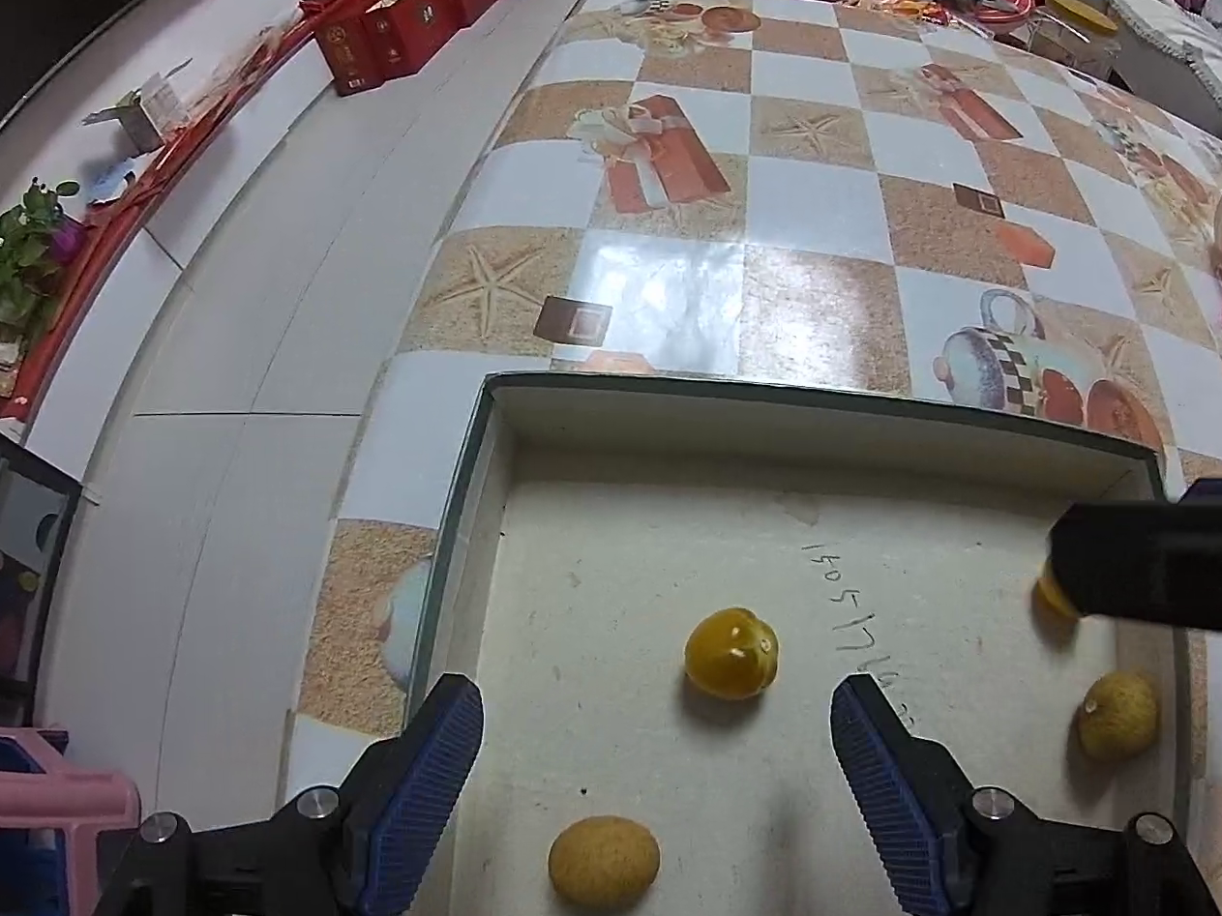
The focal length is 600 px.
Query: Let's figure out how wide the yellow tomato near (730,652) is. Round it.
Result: ~0.02 m
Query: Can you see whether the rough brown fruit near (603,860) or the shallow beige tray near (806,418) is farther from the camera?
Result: the shallow beige tray
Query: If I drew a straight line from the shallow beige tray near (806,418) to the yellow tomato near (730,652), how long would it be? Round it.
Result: ~0.07 m
